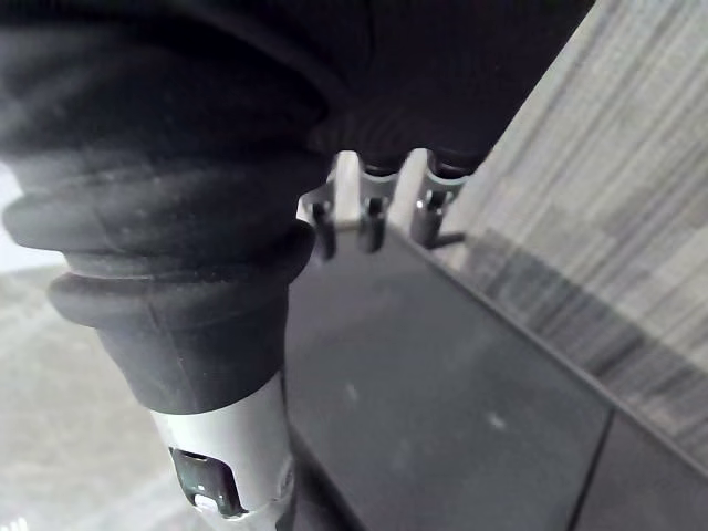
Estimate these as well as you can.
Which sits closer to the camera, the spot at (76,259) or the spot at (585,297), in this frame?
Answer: The spot at (76,259), by the look of it.
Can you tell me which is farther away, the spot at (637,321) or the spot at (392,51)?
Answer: The spot at (637,321) is farther.
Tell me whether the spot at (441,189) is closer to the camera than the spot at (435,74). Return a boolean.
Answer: False
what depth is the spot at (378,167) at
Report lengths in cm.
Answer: I'd estimate 12.1 cm.
